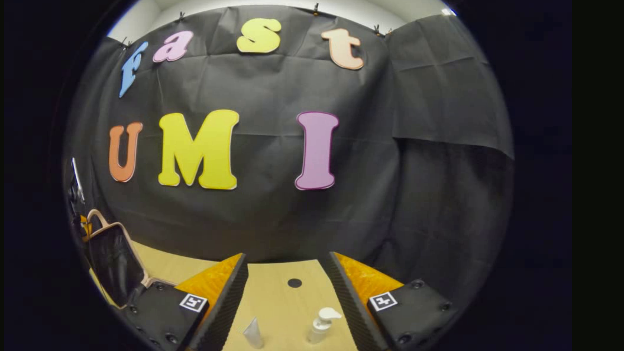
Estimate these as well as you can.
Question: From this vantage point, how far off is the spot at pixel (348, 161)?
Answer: ~0.797 meters

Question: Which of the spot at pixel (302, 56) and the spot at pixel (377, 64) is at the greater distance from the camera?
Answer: the spot at pixel (377, 64)

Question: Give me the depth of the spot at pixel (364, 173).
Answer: ~0.830 meters

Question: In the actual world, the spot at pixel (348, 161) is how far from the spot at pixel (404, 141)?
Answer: ~0.341 meters

